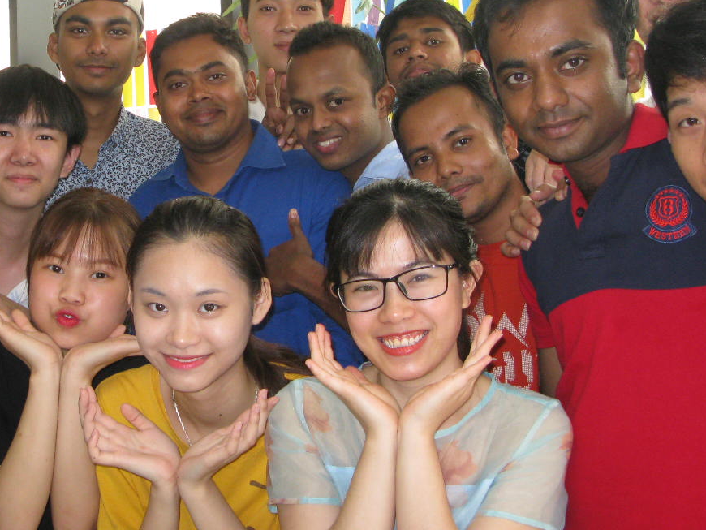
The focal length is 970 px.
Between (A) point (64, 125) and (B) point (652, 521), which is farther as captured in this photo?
(A) point (64, 125)

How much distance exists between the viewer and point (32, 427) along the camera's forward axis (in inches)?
65.5

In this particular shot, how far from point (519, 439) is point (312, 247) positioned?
871 mm

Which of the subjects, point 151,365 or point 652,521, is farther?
point 151,365

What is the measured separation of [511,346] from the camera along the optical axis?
1894 millimetres

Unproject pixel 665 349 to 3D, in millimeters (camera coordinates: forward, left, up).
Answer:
(1502, -456, -121)

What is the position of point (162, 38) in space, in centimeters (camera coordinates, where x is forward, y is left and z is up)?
(243, 49, 58)

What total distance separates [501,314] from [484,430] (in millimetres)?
475

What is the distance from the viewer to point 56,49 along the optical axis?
2.79 meters

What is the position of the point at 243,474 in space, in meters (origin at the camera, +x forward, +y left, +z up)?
(1.70, 0.19, -0.36)

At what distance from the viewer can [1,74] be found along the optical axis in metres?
2.28

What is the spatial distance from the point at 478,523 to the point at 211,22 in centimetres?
153

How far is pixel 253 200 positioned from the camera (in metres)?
2.29

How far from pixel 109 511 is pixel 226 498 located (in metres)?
0.21

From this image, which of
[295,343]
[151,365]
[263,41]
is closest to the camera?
[151,365]

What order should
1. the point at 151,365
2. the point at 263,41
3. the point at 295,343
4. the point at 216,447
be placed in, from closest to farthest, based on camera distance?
the point at 216,447
the point at 151,365
the point at 295,343
the point at 263,41

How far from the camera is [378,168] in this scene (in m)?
2.29

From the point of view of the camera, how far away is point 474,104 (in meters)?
2.04

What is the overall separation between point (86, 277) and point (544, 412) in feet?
2.90

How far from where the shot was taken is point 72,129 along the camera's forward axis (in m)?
2.31

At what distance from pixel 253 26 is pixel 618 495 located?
195cm

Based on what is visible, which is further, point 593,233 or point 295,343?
point 295,343

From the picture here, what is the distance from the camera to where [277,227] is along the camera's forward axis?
2.24m
